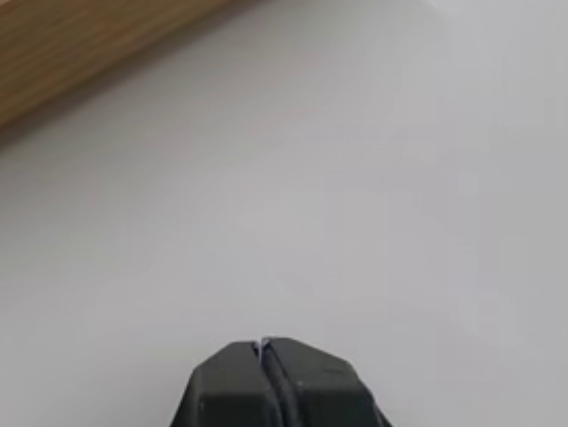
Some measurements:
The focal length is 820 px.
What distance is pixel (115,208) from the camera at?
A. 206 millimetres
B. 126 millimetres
B. 126 millimetres
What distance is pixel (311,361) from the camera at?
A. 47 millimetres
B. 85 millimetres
B. 85 millimetres
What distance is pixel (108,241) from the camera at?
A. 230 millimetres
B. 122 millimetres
B. 122 millimetres
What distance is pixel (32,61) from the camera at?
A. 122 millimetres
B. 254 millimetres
A. 122 millimetres
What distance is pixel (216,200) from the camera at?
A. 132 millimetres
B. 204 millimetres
A. 132 millimetres
